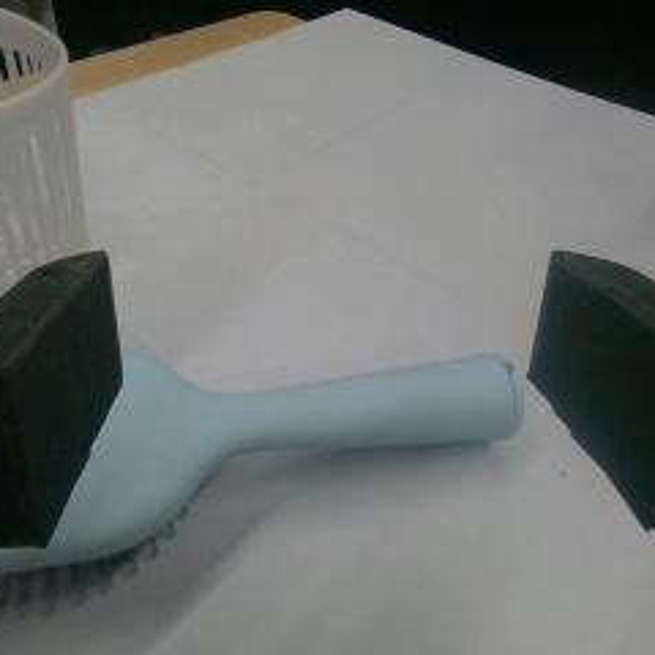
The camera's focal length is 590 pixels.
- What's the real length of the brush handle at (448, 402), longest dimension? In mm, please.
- around 95 millimetres
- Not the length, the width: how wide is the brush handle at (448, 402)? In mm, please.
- around 21 millimetres
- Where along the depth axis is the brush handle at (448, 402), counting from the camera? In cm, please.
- around 18.7 centimetres
